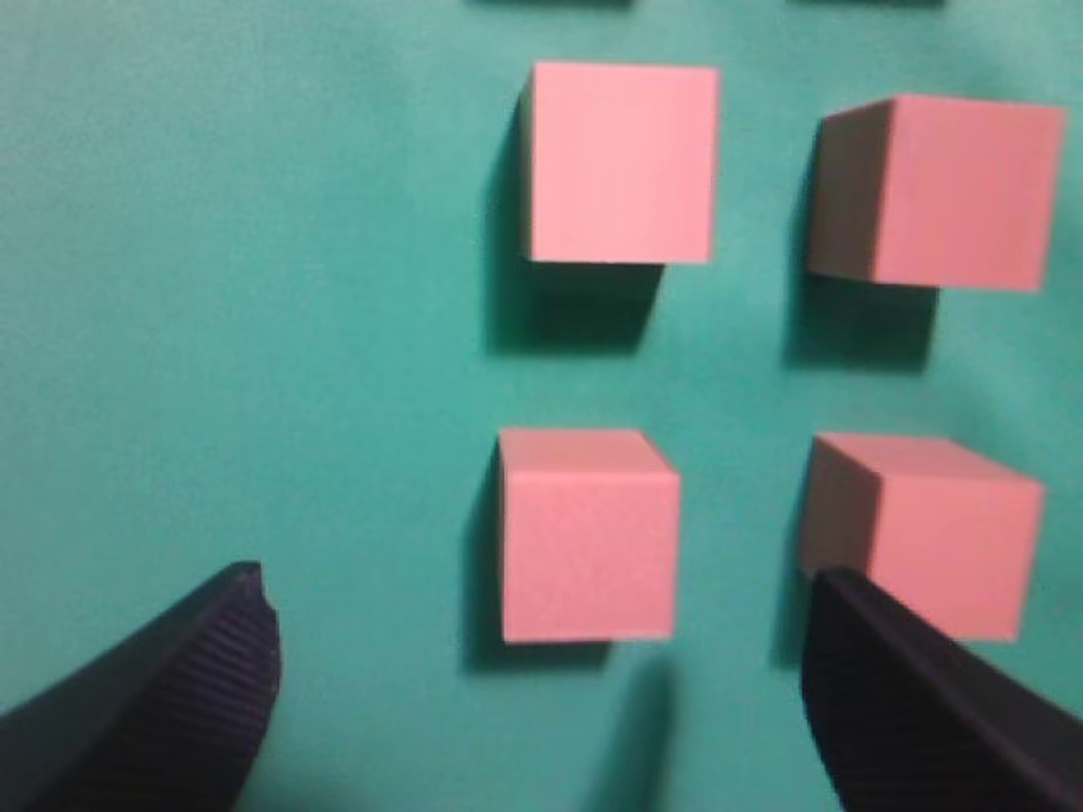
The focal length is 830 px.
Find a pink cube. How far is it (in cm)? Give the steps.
Location: (588, 498)
Endpoints: (589, 430), (589, 640)
Size in pixels = 640 - 430 = 210 px
Actual size ≈ 3.9 cm
Depth = focal length · actual size / size in pixels = 830 · 3.9 / 210 = 15.4 cm
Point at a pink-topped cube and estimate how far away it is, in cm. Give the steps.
Location: (618, 136)
Endpoints: (617, 261), (622, 65)
Size in pixels = √((622 - 617)² + (261 - 65)²) = 196 px
Actual size ≈ 3.0 cm
Depth = focal length · actual size / size in pixels = 830 · 3.0 / 196 = 12.7 cm
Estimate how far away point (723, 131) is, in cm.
15.8
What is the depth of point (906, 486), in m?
0.144
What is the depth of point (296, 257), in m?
0.155
